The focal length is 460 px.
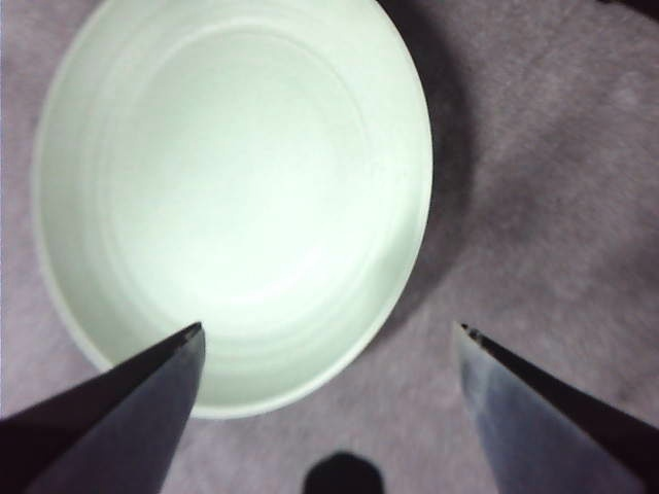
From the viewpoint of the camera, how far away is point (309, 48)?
20.1 centimetres

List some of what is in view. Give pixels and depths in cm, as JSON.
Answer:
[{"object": "pale green plate", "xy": [228, 185], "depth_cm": 22.5}]

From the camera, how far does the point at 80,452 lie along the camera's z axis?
75mm

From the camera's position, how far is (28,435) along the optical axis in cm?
6.5

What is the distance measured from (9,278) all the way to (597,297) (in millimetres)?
315

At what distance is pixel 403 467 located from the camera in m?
0.20

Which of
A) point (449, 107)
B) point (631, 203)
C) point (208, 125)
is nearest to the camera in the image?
point (631, 203)

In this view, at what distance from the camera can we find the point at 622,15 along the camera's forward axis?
167 millimetres

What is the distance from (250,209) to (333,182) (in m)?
0.04

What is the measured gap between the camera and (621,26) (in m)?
0.17

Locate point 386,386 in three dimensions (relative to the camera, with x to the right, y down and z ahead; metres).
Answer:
(0.021, 0.060, 0.199)

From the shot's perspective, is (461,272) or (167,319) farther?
(167,319)

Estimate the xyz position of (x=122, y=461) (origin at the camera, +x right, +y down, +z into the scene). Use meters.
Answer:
(-0.041, 0.041, 0.088)

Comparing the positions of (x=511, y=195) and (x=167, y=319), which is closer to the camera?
(x=511, y=195)

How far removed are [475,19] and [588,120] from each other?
6.0 centimetres

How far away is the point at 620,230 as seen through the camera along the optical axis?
0.17 m

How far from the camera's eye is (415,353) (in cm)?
19.4

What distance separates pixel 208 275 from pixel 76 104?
11.0 cm
